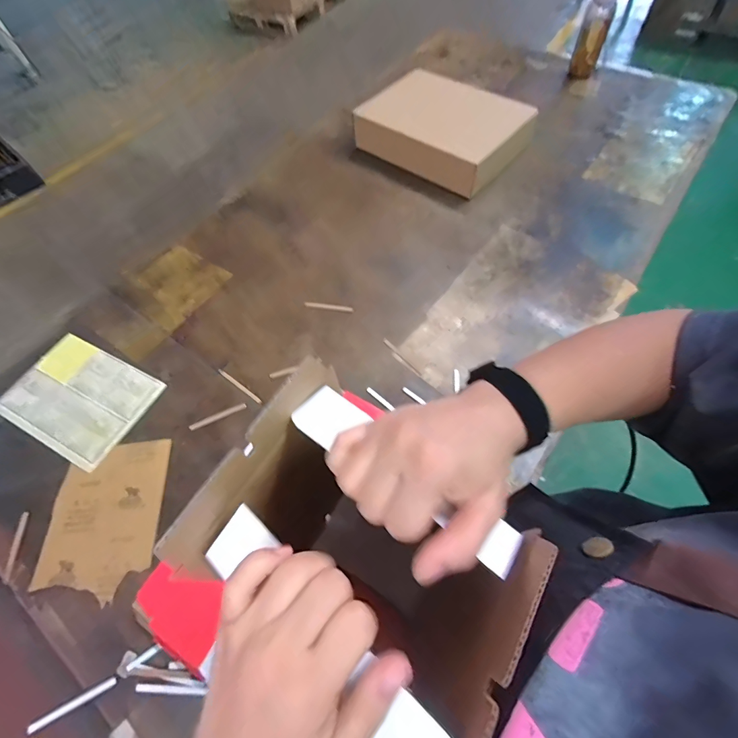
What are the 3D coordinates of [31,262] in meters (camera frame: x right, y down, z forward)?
(-1.606, -0.508, 1.819)

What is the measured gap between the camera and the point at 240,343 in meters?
0.71

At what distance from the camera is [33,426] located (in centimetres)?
65.0

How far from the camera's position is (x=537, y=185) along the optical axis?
797 mm

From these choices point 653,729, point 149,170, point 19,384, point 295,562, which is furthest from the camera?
point 149,170

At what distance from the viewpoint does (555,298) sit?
27.37 inches

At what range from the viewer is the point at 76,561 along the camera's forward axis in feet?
1.78

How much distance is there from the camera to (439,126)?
3.450 feet

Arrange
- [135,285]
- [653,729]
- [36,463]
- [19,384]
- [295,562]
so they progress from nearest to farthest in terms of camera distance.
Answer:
[653,729]
[295,562]
[36,463]
[19,384]
[135,285]

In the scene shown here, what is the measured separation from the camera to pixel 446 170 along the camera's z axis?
83.4 centimetres

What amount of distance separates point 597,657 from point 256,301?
714mm

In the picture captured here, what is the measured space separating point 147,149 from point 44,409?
2.01m

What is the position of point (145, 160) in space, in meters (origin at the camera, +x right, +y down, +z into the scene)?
(-1.216, -1.136, 2.080)

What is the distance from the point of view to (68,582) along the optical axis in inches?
20.84

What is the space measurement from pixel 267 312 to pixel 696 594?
0.69 metres

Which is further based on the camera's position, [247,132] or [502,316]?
[247,132]

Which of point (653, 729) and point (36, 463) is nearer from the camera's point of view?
point (653, 729)

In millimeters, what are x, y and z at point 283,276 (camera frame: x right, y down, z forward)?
(-172, -187, 770)

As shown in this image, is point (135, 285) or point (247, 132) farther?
point (247, 132)

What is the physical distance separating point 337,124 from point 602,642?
1.22m

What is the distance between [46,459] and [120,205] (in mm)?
1632

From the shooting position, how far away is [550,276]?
2.303 ft

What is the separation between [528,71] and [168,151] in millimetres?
1961
